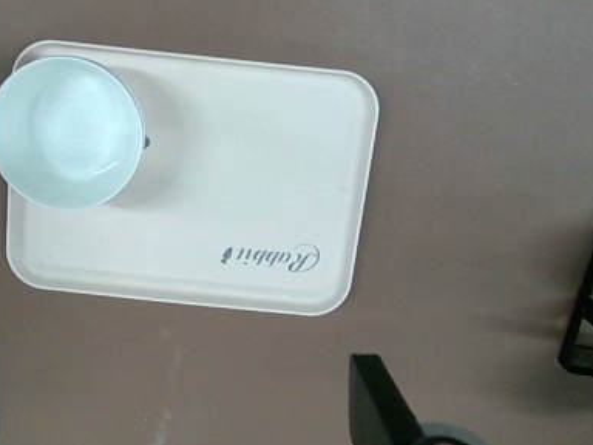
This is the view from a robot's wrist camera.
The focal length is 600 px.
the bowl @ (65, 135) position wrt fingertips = left 11.3 cm, up 3.8 cm and forward 33.7 cm
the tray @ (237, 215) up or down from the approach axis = down
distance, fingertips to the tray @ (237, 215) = 36.4 cm
